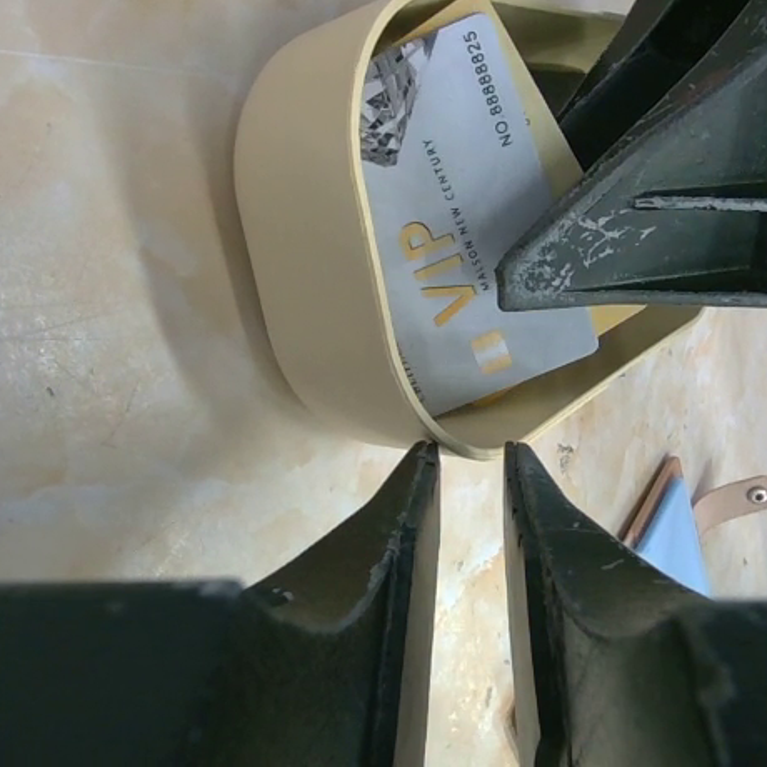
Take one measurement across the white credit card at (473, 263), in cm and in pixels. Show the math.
Real span ≈ 7.8 cm
Opposite edges: (407, 44), (510, 385)
Span in pixels = sqrt((510 - 407)^2 + (385 - 44)^2) = 356 px
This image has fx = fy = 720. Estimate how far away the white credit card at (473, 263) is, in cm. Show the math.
Distance = focal length * real span / span in pixels = 720 * 7.8 / 356 = 15.8 cm
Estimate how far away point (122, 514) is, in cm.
13.7
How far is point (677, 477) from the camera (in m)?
0.341
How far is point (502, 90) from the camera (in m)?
0.156
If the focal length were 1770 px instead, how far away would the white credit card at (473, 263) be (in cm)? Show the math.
Distance = focal length * real span / span in pixels = 1770 * 7.8 / 356 = 38.8 cm
